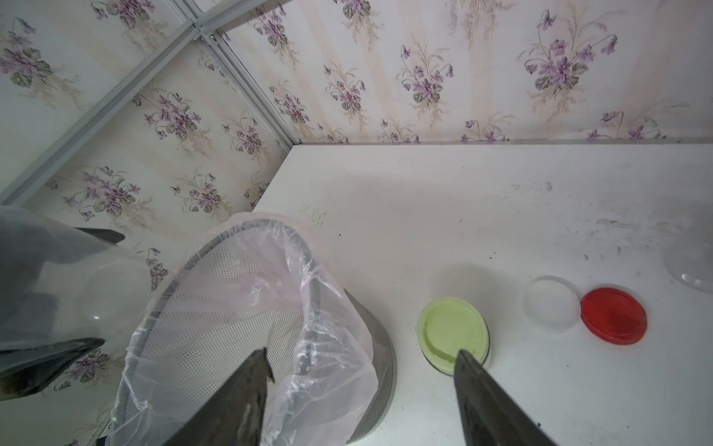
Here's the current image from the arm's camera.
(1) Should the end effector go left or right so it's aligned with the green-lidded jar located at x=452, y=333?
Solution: Looks like right.
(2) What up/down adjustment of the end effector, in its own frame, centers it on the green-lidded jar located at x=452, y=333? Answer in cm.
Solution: Move 15.8cm down.
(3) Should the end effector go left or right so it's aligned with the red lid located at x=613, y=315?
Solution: Looks like right.
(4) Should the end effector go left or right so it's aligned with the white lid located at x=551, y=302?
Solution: Looks like right.
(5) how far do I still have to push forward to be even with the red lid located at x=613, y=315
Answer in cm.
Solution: The red lid located at x=613, y=315: 17.4cm.
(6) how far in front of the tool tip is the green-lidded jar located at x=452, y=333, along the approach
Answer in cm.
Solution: About 15.1cm, forward only.
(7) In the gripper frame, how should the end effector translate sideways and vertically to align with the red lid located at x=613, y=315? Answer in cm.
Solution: Shift 32.1cm right and 15.3cm down.
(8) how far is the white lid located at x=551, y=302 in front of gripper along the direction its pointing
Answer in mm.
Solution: 207mm from the fingertips.
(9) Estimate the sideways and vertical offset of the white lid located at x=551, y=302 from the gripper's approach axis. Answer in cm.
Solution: The gripper should go 26.8cm right and 16.4cm down.
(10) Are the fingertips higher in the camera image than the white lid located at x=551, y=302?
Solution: No.
